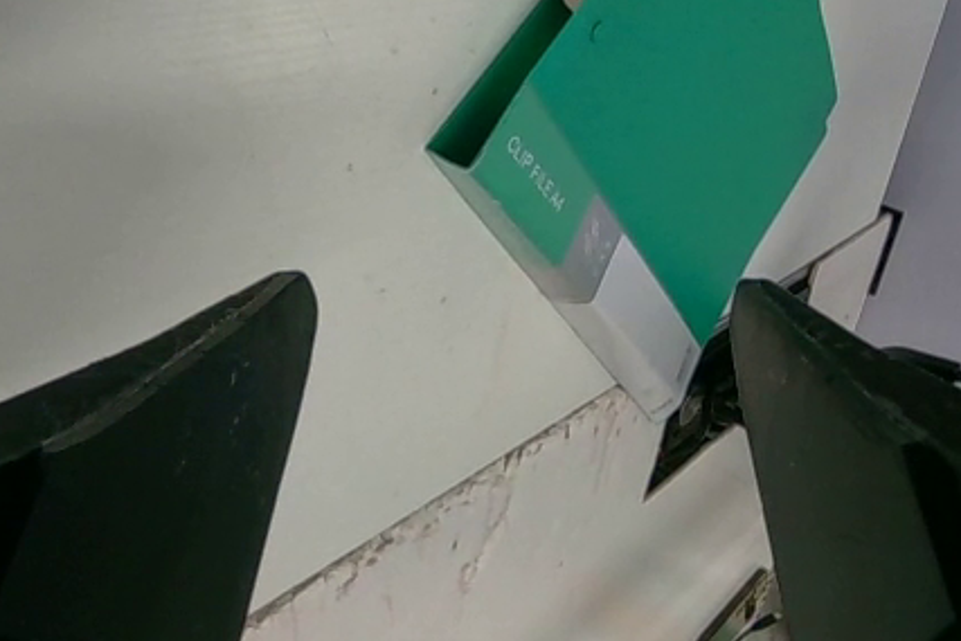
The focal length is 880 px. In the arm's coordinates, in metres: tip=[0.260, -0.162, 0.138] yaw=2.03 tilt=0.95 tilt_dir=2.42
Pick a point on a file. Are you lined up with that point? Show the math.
File: pixel (683, 66)
Where the gripper would land if it went straight down: (138, 95)
Offset right in the image ≈ 0.237 m
Offset up in the image ≈ -0.073 m (as if seen from straight overhead; perspective puts the point's pixel above the landing spot)
Image right, in the arm's axes = (cos(yaw), sin(yaw)) = (cos(2.03), sin(2.03)) = (-0.443, 0.896)
Image up, in the arm's axes = (-sin(yaw), cos(yaw)) = (-0.896, -0.443)
Move = offset right * image right + offset up * image up = 0.237 * (-0.443, 0.896) + (-0.073) * (-0.896, -0.443) = (-0.040, 0.245) m
Target = tip + move = (0.260, -0.162) + (-0.040, 0.245) = (0.220, 0.083) m
Distance to move = sqrt((-0.040)^2 + 0.245^2) = 0.248 m
Lined up (within 0.02 m)? 0.248 >= 0.02, so no
